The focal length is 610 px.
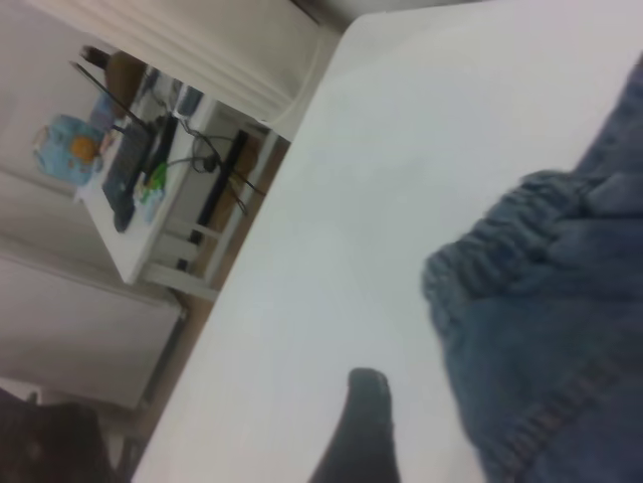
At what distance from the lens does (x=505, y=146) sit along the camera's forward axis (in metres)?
0.378

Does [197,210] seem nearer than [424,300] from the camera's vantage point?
No

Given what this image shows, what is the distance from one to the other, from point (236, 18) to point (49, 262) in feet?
8.311

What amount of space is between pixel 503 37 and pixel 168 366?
10.126ft

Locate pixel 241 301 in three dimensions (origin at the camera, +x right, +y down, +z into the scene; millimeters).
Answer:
(-76, 54, 620)

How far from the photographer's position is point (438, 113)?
1.468 feet

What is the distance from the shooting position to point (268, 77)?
2.407 feet

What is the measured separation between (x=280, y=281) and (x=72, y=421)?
2324 mm

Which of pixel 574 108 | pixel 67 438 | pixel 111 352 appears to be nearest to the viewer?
pixel 574 108

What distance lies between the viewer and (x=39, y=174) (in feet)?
9.684

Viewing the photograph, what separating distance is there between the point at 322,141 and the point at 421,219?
0.203 m

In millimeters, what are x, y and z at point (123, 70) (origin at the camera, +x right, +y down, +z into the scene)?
(-735, -673, 2341)

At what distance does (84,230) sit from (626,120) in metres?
3.109

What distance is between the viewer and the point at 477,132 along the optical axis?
40.4 centimetres

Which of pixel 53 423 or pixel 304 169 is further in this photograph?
pixel 53 423

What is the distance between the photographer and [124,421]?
319.1 cm

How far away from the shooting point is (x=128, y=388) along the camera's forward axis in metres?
3.188

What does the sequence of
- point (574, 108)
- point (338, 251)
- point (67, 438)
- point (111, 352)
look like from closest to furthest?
point (574, 108) → point (338, 251) → point (67, 438) → point (111, 352)

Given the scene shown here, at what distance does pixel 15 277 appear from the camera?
278.8cm

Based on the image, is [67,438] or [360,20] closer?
[360,20]

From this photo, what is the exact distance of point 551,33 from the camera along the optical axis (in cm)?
37.8

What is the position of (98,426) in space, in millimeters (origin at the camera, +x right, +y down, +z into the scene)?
(-954, 782, 2705)

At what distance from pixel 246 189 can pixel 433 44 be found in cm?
117.8
